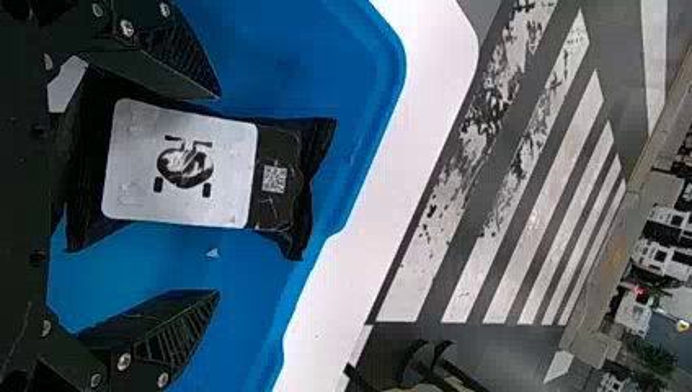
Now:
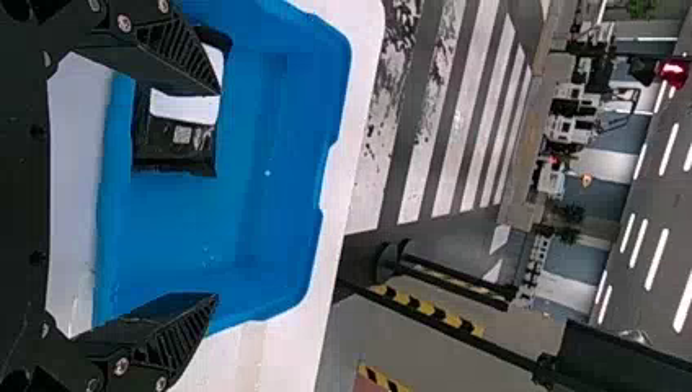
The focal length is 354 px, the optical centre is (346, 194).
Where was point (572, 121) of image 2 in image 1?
[669, 251]
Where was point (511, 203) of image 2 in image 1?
[580, 328]
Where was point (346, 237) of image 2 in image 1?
[377, 324]
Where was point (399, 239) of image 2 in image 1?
[438, 340]
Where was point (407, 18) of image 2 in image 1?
[496, 102]
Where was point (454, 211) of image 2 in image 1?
[510, 322]
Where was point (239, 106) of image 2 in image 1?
hidden
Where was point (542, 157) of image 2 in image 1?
[625, 284]
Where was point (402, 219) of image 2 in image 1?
[447, 317]
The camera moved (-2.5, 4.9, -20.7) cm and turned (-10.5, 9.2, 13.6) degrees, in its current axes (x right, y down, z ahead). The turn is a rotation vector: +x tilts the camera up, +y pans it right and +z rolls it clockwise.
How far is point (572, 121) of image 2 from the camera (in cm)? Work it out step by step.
In image 1: (669, 251)
Lens distortion: small
Corrected for the turn = (669, 251) rotated by (10.5, -9.2, -13.6) degrees = (576, 121)
Parallax in x = 576 - 572 = 4 px, too small to triangulate
Estimated depth ≈ 795.0 cm
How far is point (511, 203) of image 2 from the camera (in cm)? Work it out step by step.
In image 1: (580, 328)
Lens distortion: small
Corrected for the turn = (580, 328) rotated by (10.5, -9.2, -13.6) degrees = (514, 206)
Parallax in x = 514 - 511 = 3 px, too small to triangulate
Estimated depth ≈ 658.1 cm
